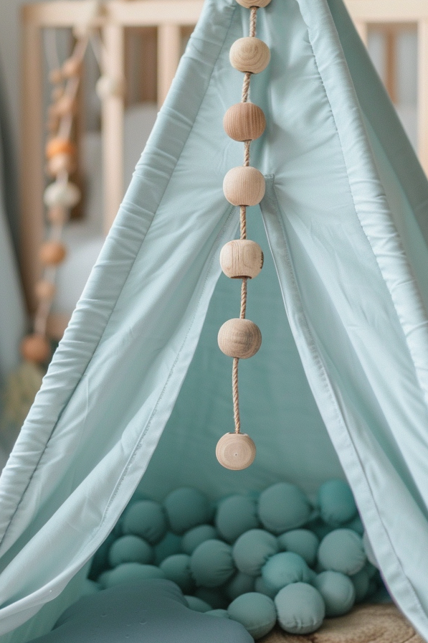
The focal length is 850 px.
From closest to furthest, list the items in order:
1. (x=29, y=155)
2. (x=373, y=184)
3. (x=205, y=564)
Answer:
(x=373, y=184), (x=205, y=564), (x=29, y=155)

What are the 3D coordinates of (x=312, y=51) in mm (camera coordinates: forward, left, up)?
(1143, -136, 372)

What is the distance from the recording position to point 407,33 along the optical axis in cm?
275

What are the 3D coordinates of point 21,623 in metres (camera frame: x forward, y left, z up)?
(1.16, 0.26, -0.40)

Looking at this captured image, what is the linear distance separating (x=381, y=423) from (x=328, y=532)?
1.91ft

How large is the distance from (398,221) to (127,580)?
30.5 inches

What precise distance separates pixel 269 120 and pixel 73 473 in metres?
0.56

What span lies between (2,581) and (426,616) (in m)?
0.54

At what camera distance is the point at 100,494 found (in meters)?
1.15

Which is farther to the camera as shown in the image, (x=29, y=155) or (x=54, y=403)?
(x=29, y=155)

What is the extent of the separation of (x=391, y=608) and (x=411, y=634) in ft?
0.49

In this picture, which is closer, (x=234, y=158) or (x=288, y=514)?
(x=234, y=158)

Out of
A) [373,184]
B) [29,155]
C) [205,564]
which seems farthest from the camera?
[29,155]

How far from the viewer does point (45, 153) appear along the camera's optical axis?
2.34 m

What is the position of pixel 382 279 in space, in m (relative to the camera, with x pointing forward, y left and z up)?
(1.12, -0.22, 0.06)

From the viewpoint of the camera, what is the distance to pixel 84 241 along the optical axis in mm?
2175

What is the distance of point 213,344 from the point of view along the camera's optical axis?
1.61 meters

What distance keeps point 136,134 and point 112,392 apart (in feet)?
4.72

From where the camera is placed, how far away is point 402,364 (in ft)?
3.60

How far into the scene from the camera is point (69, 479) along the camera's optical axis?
1.18 meters

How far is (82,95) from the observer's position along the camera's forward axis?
255 cm

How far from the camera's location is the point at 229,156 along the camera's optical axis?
3.83 ft

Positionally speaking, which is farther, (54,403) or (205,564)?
(205,564)
